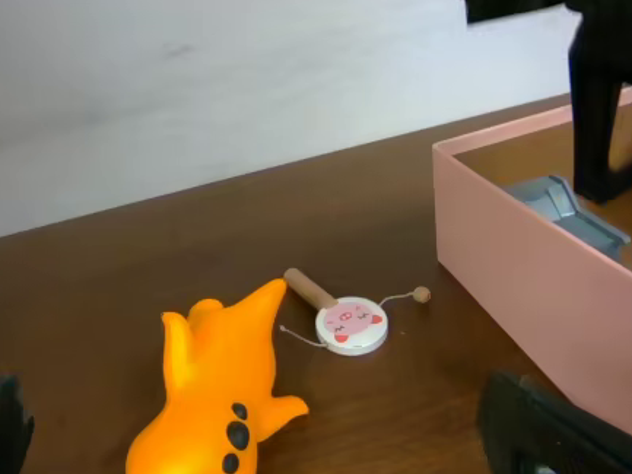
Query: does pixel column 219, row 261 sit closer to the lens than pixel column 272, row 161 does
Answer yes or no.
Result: Yes
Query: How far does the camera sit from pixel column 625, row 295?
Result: 8.3 inches
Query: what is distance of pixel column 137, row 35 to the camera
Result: 20.4 inches
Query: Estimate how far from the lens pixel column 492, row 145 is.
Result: 13.5 inches
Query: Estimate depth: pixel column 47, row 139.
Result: 21.6 inches
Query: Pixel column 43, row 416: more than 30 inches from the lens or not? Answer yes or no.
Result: No
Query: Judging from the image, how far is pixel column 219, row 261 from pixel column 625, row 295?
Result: 12.8 inches
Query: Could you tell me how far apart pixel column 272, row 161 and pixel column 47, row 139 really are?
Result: 11.2 inches
